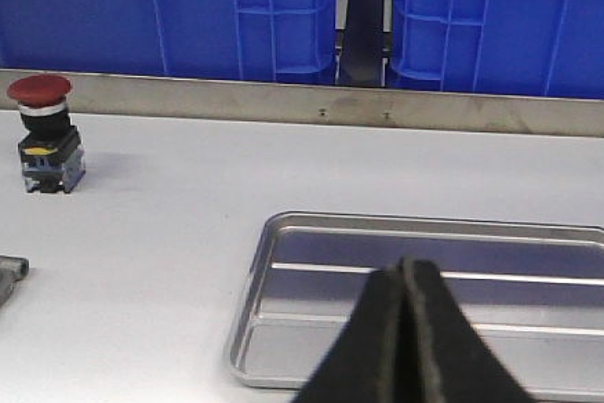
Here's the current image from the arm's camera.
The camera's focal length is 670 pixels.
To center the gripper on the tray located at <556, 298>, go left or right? Right, that's it.
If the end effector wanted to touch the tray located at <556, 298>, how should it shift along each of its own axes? It's 92 millimetres to the right, 155 millimetres down and 231 millimetres forward.
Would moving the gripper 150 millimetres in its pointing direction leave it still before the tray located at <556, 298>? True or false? True.
